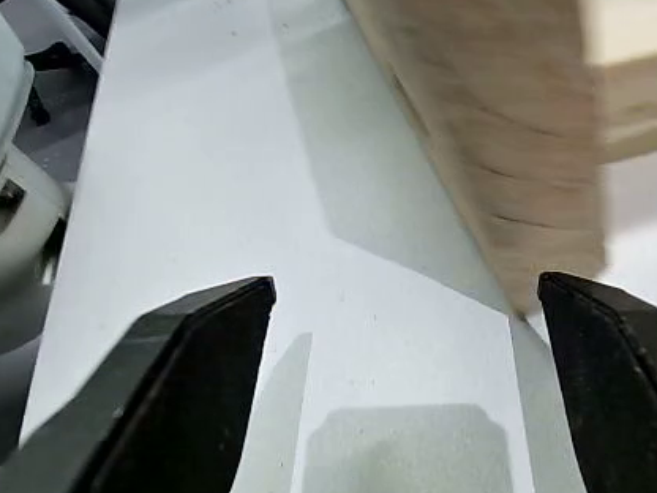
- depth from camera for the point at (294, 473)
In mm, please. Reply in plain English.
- The point at (294, 473) sits 114mm from the camera.
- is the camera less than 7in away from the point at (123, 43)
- no
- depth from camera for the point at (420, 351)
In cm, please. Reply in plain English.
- The camera sees the point at (420, 351) at a depth of 12cm.
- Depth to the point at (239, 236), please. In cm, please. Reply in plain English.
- Looking through the camera, the point at (239, 236) is about 18cm away.
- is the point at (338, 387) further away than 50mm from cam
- yes
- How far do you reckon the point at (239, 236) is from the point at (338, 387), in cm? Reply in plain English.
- The point at (239, 236) and the point at (338, 387) are 7cm apart.
